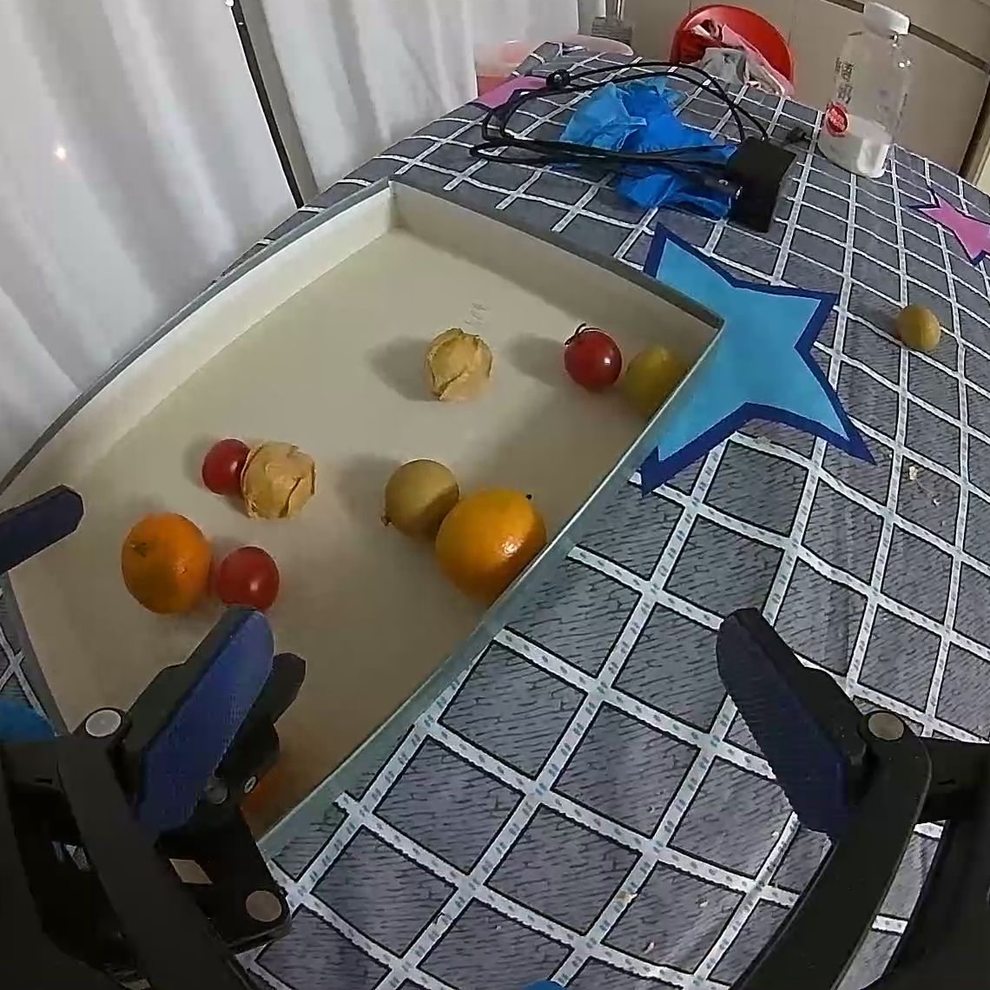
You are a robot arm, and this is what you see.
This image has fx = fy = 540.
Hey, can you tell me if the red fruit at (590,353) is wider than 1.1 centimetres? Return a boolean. true
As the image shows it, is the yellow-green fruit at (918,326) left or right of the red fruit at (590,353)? right
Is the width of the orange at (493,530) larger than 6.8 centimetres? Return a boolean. false
